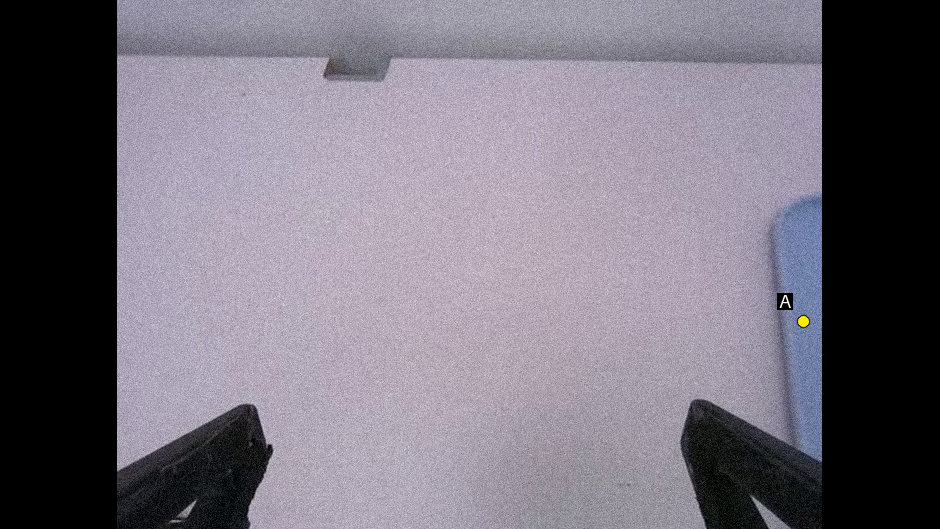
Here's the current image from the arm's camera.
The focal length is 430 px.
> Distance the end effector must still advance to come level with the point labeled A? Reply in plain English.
Still 0.166 m.
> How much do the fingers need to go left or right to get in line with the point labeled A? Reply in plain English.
0.215 m right or so.
